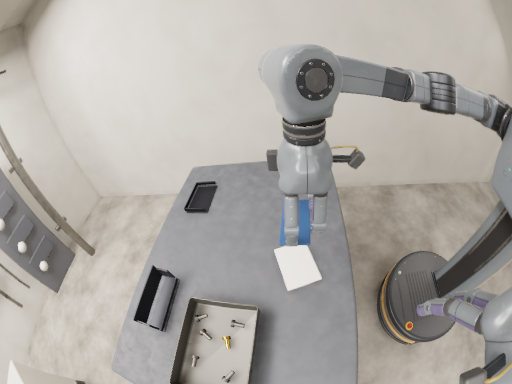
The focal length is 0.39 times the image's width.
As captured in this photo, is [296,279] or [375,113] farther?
[375,113]

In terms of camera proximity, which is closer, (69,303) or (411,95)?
(411,95)

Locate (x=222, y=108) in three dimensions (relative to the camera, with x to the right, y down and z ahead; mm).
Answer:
(-259, -646, 1430)

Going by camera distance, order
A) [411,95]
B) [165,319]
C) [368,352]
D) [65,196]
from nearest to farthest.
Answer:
1. [411,95]
2. [165,319]
3. [368,352]
4. [65,196]

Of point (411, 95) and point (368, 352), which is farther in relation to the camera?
point (368, 352)

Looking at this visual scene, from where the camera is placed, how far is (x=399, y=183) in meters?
1.684

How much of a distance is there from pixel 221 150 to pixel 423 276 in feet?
5.934

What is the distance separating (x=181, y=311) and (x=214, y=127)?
1397 mm

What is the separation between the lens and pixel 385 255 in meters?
1.226

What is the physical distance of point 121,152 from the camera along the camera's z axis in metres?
1.837

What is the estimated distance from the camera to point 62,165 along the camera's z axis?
1778 mm

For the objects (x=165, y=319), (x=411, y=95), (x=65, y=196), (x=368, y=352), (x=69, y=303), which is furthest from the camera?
(x=65, y=196)

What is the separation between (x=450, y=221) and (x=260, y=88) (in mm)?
2085

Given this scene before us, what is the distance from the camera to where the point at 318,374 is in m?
0.306

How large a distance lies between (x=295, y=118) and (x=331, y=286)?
0.456 metres

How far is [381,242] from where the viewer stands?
1.312 metres

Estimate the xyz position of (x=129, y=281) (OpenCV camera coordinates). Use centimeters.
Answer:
(-113.5, 80.3, 140.3)

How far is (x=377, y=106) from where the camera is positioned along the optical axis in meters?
1.224

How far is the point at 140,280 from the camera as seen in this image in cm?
56.4

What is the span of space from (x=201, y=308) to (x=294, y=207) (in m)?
0.418

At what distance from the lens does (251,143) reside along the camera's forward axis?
162.8 cm

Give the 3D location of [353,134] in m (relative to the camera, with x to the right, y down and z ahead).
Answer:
(0.790, -0.466, 1.431)

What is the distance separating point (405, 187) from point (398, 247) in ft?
2.502
